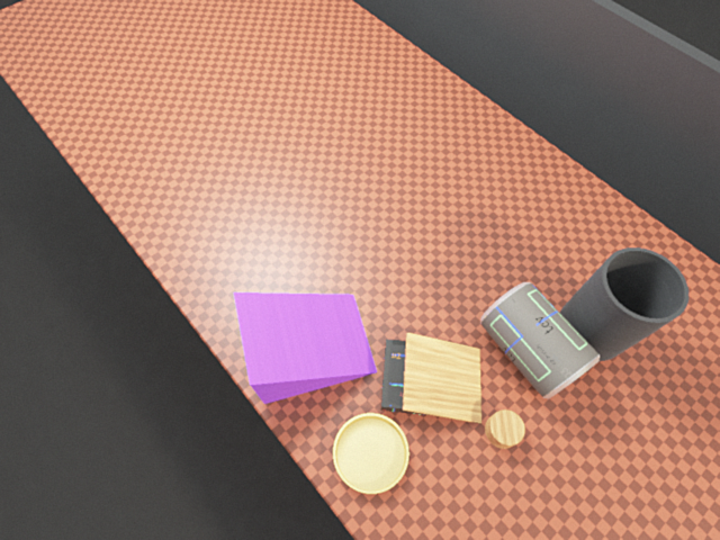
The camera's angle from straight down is 28 degrees.
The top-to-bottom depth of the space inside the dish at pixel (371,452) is 0.010 m.
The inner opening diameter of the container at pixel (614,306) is 0.074 m.
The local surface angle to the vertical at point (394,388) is 90 degrees.
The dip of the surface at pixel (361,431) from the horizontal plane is 0 degrees.
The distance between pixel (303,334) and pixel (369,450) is 0.141 m.
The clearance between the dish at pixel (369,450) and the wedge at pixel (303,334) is 0.043 m.
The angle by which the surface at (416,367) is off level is 20 degrees.
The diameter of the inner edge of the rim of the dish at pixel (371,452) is 0.074 m.
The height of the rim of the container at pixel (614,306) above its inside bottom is 0.116 m.
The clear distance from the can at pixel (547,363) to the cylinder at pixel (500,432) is 0.033 m.
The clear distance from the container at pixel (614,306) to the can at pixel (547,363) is 0.004 m.
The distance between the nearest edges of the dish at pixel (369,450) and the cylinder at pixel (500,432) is 0.087 m.
